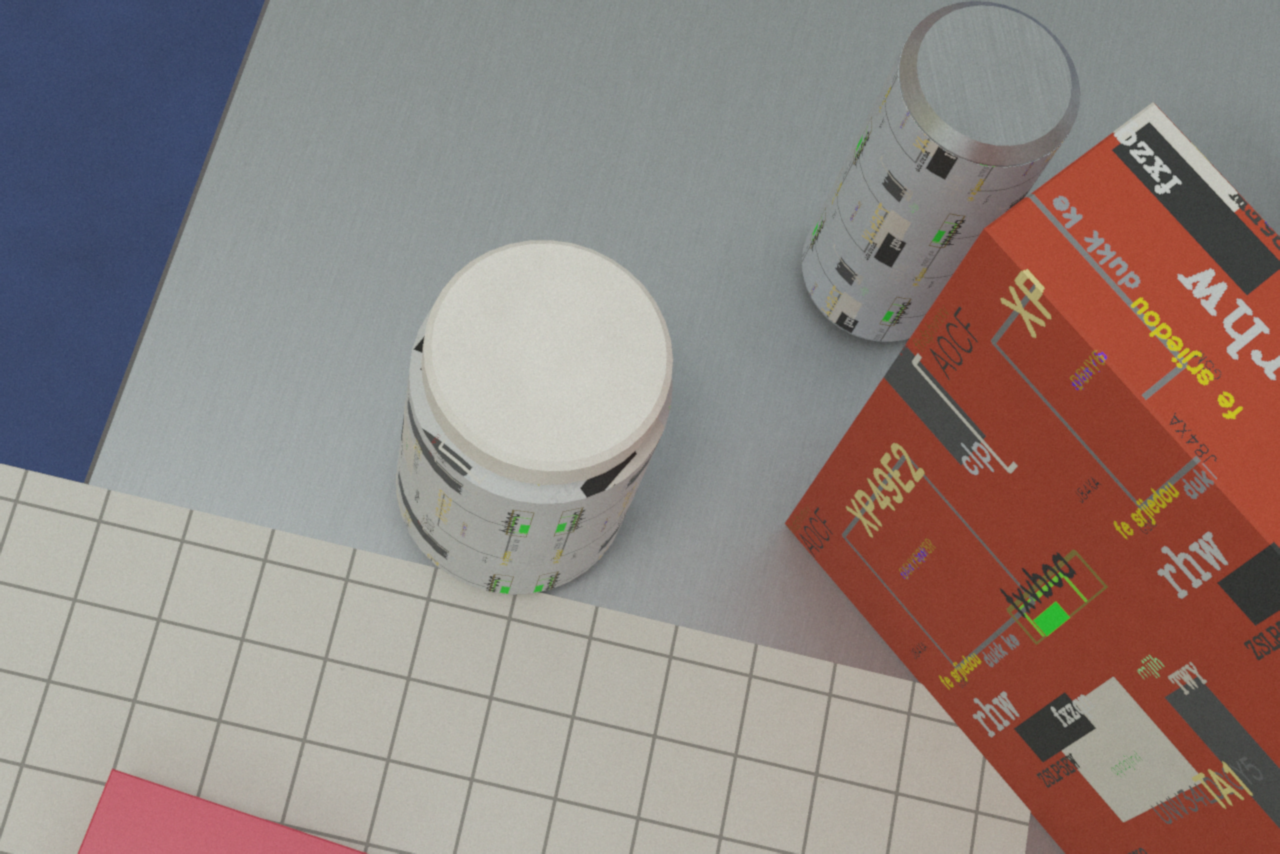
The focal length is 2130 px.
Judge whether the can near (938, 164) lies more than 30 inches away from the camera. (Y/N) N
How much distance separates the camera from the jar near (531, 415)? I need it in inches. About 22.1 inches
In the actual world, point (1007, 637) is how far from the jar near (531, 415)? I need it in inches. About 6.0 inches
How far is point (1216, 797) from where the picture was taken? I need it in inches. About 21.9 inches
What's the range from the camera to point (1039, 625)? I need it in inches. About 22.9 inches
